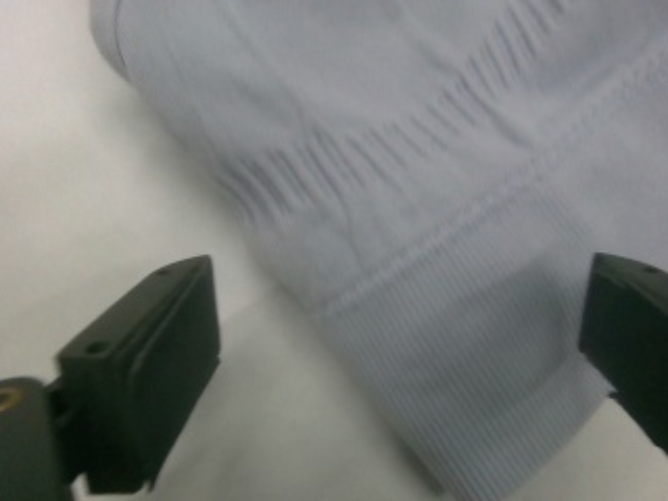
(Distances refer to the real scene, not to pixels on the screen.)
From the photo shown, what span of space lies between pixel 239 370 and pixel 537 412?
2.78 inches

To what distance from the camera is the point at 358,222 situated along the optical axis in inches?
3.75

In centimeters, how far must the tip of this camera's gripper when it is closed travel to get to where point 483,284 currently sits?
2.4

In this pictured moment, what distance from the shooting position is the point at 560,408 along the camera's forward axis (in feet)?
0.32

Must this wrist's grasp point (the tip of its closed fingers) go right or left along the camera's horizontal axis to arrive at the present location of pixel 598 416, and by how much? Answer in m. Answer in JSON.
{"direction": "right", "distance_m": 0.053}

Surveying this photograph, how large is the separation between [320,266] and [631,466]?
3.97 inches

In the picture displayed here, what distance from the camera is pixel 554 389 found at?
97 millimetres

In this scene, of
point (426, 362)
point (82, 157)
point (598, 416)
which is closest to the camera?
point (426, 362)

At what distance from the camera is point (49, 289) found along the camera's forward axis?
4.61 inches

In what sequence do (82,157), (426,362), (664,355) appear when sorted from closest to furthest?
(664,355) → (426,362) → (82,157)

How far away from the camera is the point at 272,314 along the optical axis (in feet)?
0.40

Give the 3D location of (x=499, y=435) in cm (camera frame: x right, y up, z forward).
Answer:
(3.5, -3.9, 9.3)

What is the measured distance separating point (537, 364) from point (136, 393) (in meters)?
0.08

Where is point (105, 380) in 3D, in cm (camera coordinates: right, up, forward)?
(-3.1, -1.8, 6.3)

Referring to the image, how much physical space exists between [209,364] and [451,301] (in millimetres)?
51

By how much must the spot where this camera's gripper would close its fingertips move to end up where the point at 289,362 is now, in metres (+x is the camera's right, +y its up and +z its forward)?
(-0.026, -0.021, 0.004)

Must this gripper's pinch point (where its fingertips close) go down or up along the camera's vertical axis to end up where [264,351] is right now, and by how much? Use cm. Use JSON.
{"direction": "down", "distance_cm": 1.8}

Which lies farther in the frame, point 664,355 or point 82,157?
point 82,157

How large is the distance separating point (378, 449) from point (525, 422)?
36mm

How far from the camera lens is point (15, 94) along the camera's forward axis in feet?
0.45

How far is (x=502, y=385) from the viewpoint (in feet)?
0.31

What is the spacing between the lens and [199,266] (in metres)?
0.09

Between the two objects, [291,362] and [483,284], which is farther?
[291,362]

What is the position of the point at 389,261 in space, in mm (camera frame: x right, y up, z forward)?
(12, -2, 94)

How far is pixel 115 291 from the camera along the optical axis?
0.390 feet

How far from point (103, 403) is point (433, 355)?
5.9 cm

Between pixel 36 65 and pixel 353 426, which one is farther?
pixel 36 65
